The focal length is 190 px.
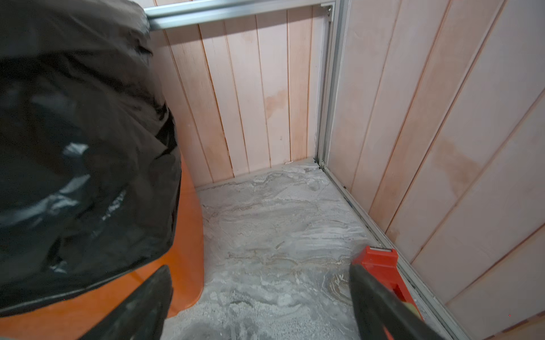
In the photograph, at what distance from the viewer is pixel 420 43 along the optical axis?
0.277 m

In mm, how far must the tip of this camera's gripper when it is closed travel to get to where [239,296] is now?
287

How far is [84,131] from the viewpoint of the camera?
0.405 ft

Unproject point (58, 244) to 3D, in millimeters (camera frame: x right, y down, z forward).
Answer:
(-157, 57, 149)

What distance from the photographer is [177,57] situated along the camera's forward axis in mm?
403

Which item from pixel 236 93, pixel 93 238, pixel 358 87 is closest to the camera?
pixel 93 238

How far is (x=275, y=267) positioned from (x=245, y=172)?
29.8 centimetres

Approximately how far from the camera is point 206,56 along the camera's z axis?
41.3cm

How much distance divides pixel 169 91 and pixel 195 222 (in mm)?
281

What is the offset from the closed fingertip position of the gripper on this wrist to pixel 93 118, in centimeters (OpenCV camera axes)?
(-10.9, -8.1, 3.2)

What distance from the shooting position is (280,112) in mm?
523

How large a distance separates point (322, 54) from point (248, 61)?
7.12 inches

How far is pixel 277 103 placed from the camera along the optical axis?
50.7cm

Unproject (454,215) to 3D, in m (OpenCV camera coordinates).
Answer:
(0.295, 0.068, 0.285)

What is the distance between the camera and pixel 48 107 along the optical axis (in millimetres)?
109

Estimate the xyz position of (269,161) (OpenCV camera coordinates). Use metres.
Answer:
(0.032, -0.017, 0.598)

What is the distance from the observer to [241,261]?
1.232 feet

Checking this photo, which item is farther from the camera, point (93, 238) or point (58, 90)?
point (93, 238)

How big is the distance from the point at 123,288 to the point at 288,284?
24.8cm

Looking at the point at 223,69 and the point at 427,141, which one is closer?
the point at 427,141

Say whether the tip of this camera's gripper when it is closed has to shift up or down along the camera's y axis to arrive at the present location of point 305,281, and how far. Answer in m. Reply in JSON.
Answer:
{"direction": "down", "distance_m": 0.139}

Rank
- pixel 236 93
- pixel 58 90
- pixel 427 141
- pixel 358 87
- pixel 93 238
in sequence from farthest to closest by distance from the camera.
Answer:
pixel 236 93 → pixel 358 87 → pixel 427 141 → pixel 93 238 → pixel 58 90

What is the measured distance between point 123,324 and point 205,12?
41.8 cm

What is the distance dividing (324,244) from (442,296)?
0.204 metres

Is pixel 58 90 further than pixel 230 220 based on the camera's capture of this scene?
No

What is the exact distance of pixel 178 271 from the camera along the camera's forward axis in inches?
10.42

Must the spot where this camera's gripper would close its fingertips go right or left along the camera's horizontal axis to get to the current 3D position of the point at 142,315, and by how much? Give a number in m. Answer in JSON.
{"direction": "left", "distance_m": 0.042}
